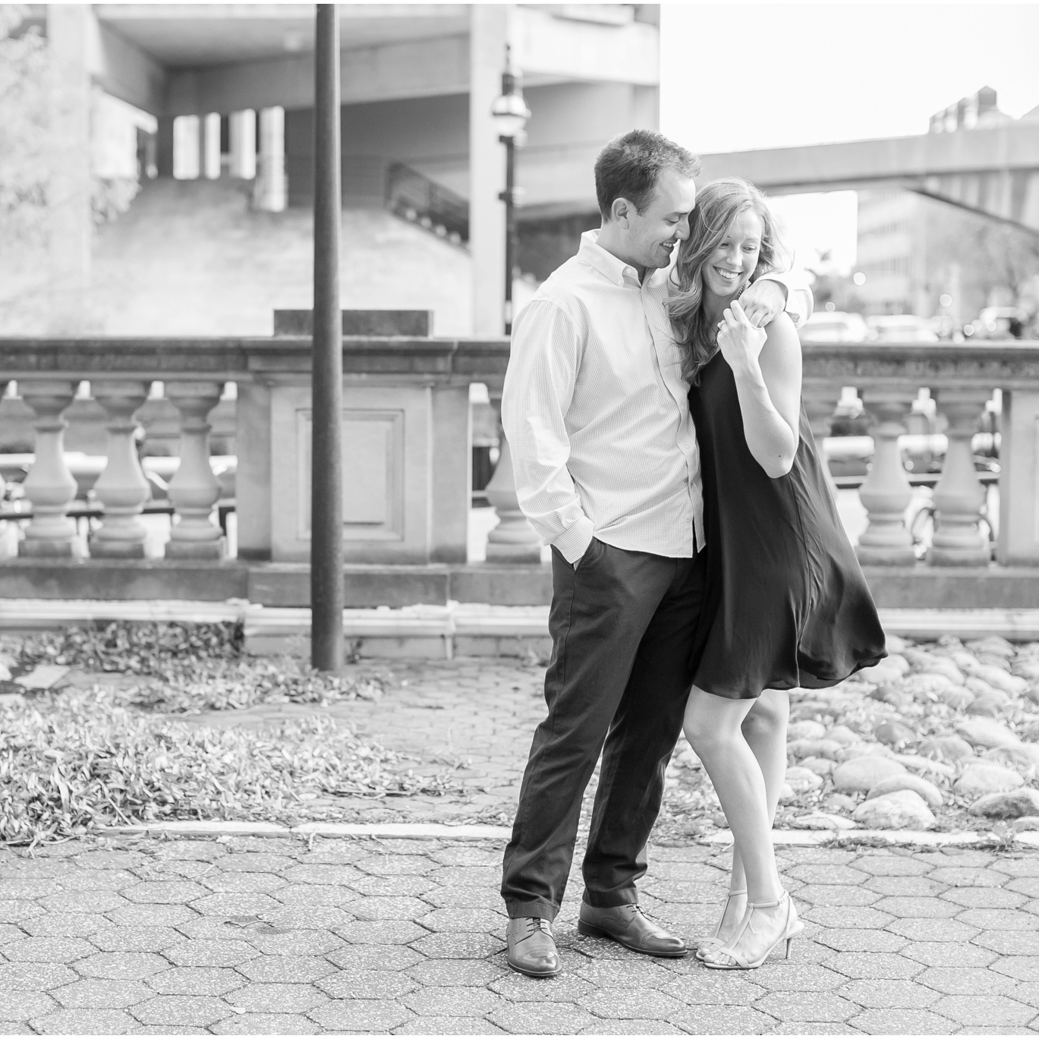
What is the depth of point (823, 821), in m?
4.840
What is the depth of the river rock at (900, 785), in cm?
512.1
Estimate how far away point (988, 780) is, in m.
5.160
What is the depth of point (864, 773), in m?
5.242
